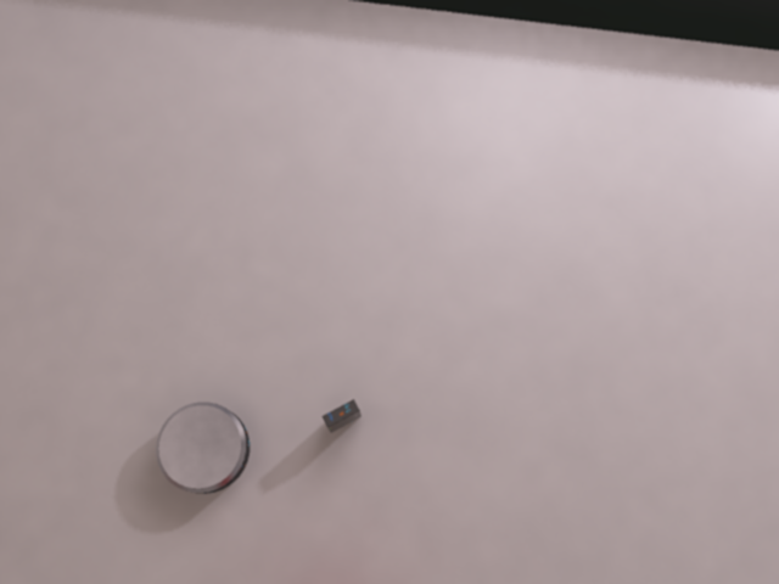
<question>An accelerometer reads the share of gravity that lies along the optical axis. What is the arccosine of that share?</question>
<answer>15 deg</answer>
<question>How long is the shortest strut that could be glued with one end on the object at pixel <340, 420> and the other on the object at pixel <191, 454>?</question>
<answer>0.075 m</answer>
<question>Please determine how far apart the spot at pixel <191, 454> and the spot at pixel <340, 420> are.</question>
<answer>0.144 m</answer>
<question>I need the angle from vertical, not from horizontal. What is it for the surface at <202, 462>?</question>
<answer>90 deg</answer>
